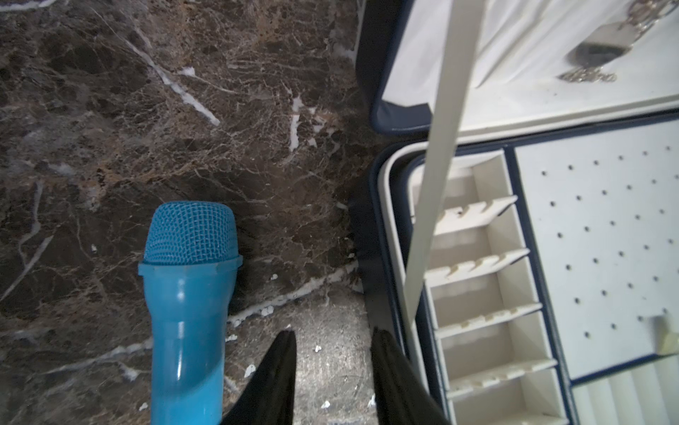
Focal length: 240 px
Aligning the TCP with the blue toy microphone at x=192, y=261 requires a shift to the left.
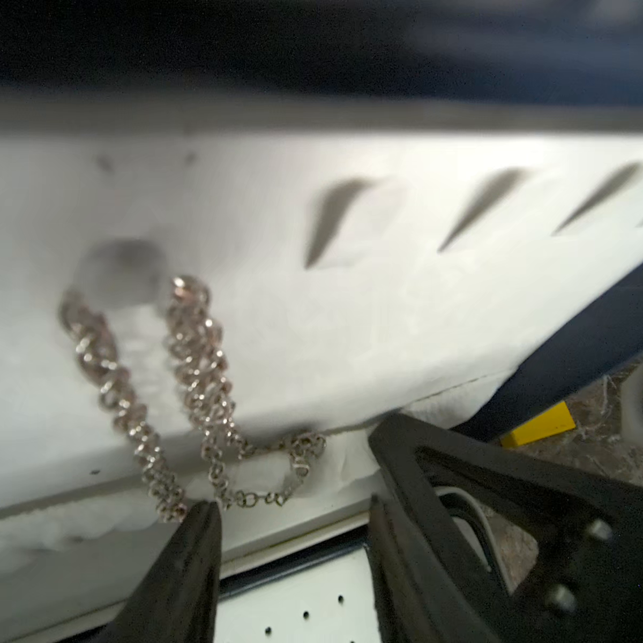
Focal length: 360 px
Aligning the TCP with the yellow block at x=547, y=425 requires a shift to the right.
